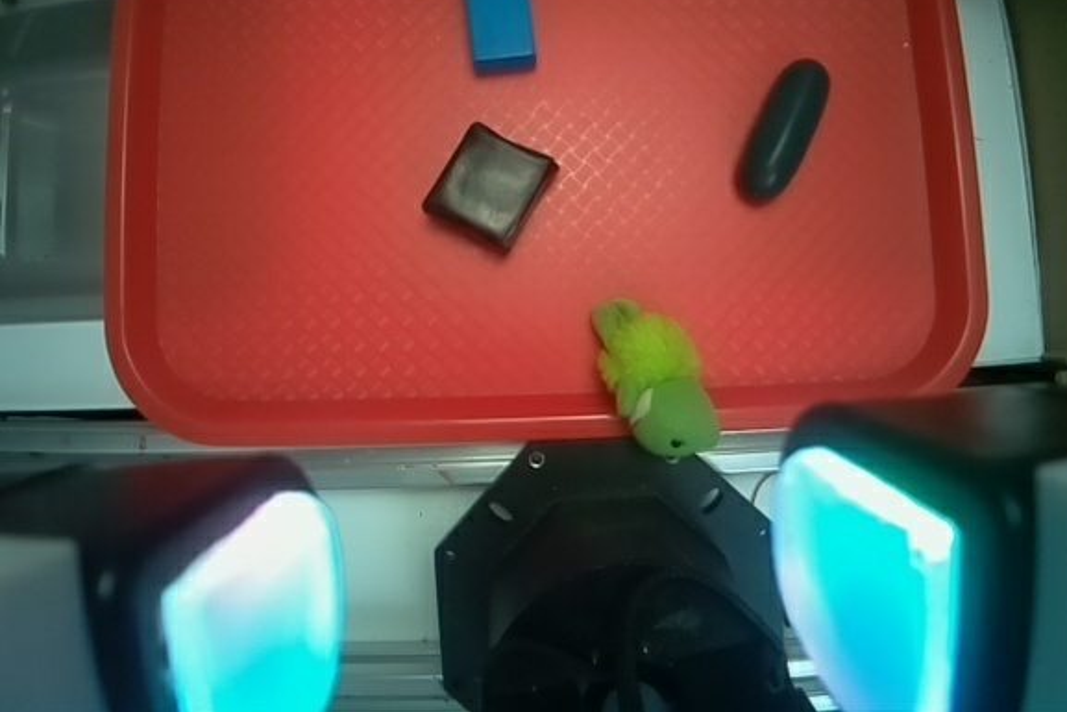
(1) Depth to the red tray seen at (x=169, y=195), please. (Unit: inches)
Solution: 11.4
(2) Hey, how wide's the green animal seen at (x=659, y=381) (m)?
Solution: 0.041
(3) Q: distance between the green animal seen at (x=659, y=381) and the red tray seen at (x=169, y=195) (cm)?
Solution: 25.0
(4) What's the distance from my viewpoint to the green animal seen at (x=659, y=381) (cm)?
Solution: 25.2
